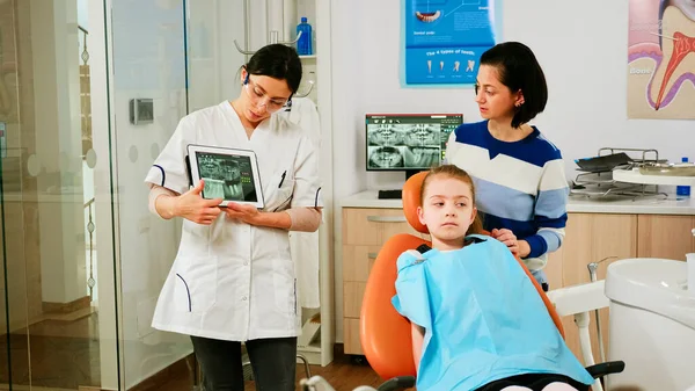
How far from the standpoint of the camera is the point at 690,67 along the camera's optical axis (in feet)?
12.4

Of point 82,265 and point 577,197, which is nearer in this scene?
point 82,265

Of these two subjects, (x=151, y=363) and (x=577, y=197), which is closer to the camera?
(x=151, y=363)

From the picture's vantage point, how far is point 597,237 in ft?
11.2

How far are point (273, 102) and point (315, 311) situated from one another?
1.94m

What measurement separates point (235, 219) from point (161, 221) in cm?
101

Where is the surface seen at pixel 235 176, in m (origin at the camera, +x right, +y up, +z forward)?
(-0.29, 0.05, 2.08)

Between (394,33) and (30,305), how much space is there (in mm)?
2392

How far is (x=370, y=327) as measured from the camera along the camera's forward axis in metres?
1.87

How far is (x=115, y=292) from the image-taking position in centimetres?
267

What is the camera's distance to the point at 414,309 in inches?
72.8

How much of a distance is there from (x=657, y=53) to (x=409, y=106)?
1.20m

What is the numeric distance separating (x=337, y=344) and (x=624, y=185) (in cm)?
152

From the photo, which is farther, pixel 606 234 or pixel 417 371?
pixel 606 234

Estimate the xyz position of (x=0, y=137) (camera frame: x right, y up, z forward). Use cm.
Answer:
(-98, 16, 228)

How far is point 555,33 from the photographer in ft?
12.9

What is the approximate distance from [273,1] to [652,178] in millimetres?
2319

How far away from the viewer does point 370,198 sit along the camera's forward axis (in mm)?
3691

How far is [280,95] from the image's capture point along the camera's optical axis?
205cm

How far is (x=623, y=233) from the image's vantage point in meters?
3.37

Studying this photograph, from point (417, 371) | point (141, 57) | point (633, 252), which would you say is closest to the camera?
point (417, 371)

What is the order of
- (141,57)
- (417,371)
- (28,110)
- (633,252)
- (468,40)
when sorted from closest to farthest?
(417,371) < (28,110) < (141,57) < (633,252) < (468,40)

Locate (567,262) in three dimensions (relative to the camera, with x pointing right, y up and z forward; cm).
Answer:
(94, -29, 346)
